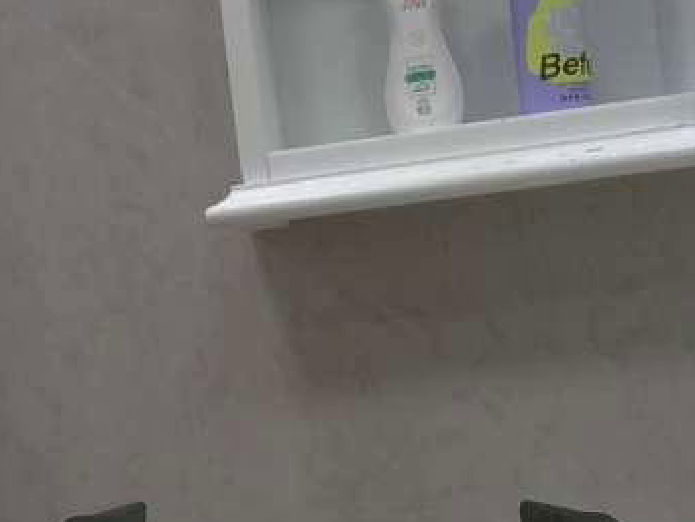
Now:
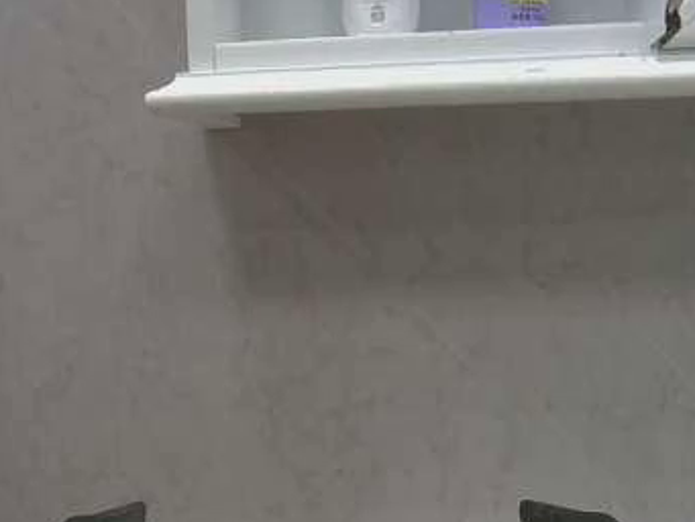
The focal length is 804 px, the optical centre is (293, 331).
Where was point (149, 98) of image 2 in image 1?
[209, 214]
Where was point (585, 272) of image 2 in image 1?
[654, 338]
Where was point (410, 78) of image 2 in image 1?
[471, 170]
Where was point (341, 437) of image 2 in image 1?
out of view
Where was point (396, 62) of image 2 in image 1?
[452, 154]
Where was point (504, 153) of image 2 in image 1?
[557, 228]
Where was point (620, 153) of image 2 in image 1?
[675, 217]
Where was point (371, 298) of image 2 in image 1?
[437, 385]
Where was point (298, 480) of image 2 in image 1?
out of view
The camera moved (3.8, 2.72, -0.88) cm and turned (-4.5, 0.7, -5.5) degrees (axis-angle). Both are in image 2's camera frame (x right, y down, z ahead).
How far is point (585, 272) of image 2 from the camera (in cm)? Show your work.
Same point in image 1: (654, 338)
Lens distortion: small
Without the rotation = (654, 338) rotated by (4.5, -0.7, 5.5) degrees = (643, 309)
Parallax in x = 643 - 585 = 58 px
Pixels from centre = 643 - 293 = 350 px
Depth = (focal length · move right - pixels from centre · move ahead) / parallax = (804 · 3.8 - 350 · (-0.88)) / 58 = (3055.2 - (-308)) / 58 = 3363.2 / 58 = 58.0 cm
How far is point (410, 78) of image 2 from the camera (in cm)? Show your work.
Same point in image 1: (471, 170)
Lens distortion: small
Without the rotation = (471, 170) rotated by (4.5, -0.7, 5.5) degrees = (482, 122)
Parallax in x = 482 - 410 = 72 px
Pixels from centre = 482 - 293 = 189 px
Depth = (focal length · move right - pixels from centre · move ahead) / parallax = (804 · 3.8 - 189 · (-0.88)) / 72 = (3055.2 - (-166.32)) / 72 = 3221.52 / 72 = 44.7 cm
